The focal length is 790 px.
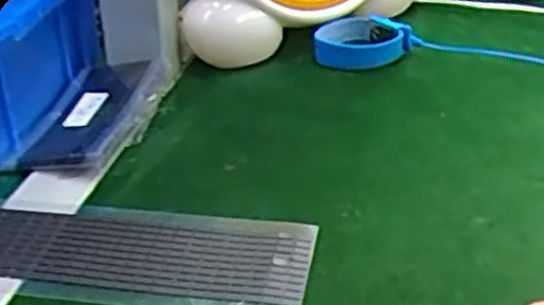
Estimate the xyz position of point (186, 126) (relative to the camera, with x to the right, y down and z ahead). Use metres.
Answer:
(-0.051, -0.015, 0.472)

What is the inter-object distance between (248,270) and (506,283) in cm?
11.4

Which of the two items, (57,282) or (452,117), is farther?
(452,117)

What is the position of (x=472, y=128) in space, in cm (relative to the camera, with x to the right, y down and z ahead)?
(11.9, -1.4, 46.9)

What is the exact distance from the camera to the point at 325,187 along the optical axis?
41.6 centimetres

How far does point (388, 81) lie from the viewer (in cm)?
53.2

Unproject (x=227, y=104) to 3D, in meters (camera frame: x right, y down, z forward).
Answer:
(-0.028, -0.031, 0.504)

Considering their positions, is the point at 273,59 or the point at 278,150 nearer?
the point at 278,150

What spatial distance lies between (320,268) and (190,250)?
61 mm

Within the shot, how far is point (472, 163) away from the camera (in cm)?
43.3

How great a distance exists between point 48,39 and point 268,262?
21.4cm

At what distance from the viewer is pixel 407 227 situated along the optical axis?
0.39m

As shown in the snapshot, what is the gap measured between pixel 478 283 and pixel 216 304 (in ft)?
0.38

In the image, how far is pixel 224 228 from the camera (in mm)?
385

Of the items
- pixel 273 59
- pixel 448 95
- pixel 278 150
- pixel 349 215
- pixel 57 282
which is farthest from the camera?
pixel 273 59

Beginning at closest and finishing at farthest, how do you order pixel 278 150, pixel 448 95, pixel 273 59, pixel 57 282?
pixel 57 282
pixel 278 150
pixel 448 95
pixel 273 59

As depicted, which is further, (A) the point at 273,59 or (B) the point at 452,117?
(A) the point at 273,59

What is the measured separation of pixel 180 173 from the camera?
0.43 meters

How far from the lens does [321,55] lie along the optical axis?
544mm

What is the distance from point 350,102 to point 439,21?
0.522 feet

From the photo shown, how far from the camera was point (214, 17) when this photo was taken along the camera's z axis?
1.724 feet

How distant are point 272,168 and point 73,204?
0.11m

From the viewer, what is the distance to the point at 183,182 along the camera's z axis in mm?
420
